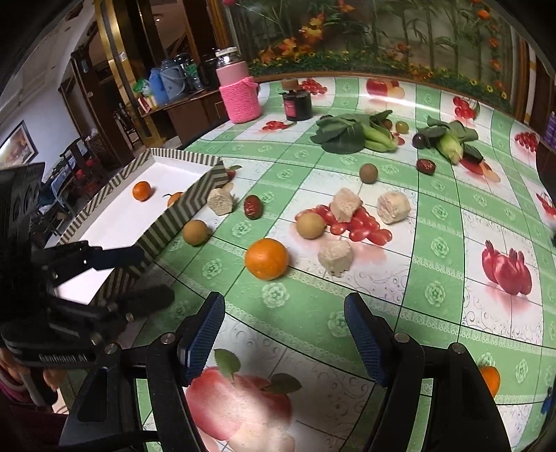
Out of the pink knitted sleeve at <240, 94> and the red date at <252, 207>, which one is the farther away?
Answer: pink knitted sleeve
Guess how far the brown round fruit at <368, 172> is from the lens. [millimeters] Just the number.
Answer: 218
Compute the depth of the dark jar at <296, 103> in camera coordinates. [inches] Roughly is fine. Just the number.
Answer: 14
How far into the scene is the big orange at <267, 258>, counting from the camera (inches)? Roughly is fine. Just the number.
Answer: 6
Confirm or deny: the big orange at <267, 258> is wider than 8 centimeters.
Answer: Nope
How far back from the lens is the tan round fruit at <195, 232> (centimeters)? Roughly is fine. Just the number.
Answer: 20
